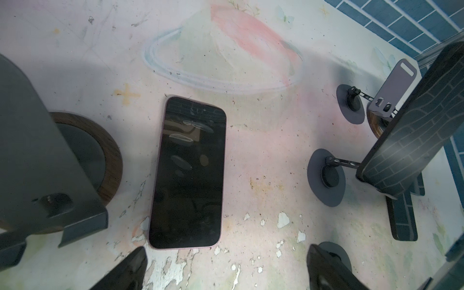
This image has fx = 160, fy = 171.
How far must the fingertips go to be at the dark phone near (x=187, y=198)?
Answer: 8.5 centimetres
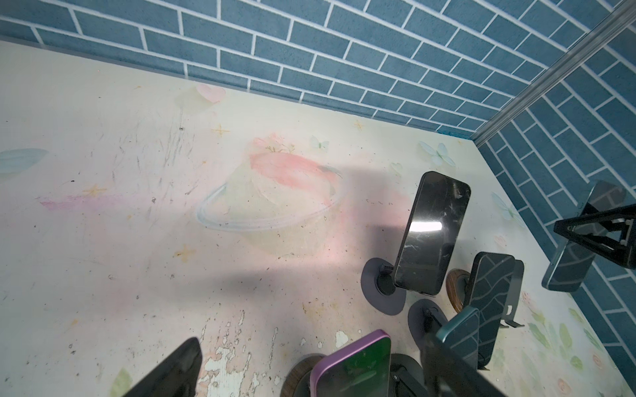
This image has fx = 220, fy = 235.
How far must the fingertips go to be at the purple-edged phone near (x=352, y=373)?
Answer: 9.6 centimetres
